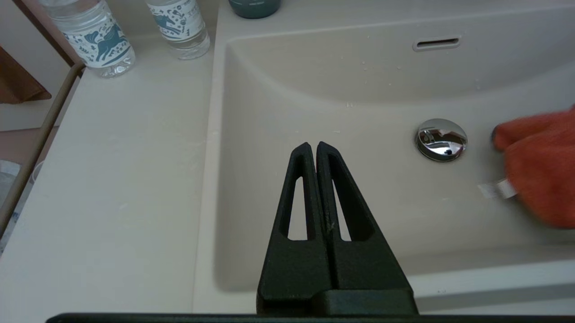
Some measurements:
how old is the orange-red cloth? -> i can't tell its age from a photo.
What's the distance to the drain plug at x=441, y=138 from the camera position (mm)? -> 410mm
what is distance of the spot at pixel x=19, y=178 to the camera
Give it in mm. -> 412mm
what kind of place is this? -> it's a pale sink basin with a flat counter area beside it.
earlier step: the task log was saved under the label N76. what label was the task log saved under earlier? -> it was N76
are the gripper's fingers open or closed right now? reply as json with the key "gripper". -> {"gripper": "closed"}
